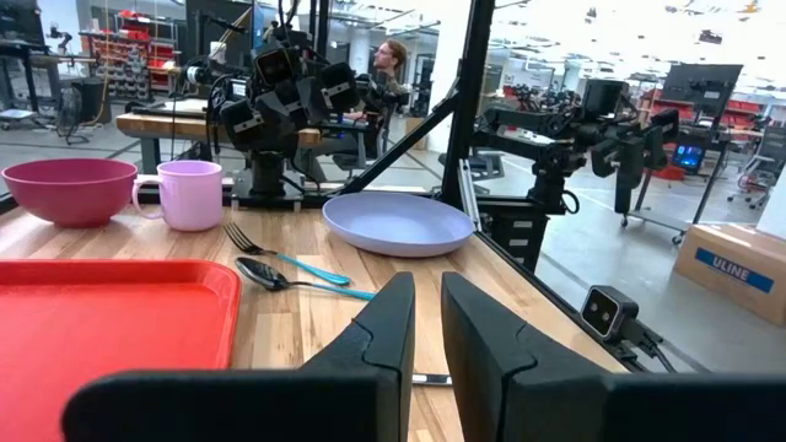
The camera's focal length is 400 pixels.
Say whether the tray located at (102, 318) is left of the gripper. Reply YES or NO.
YES
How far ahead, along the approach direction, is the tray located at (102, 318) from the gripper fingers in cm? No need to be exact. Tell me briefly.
Around 22 centimetres forward.
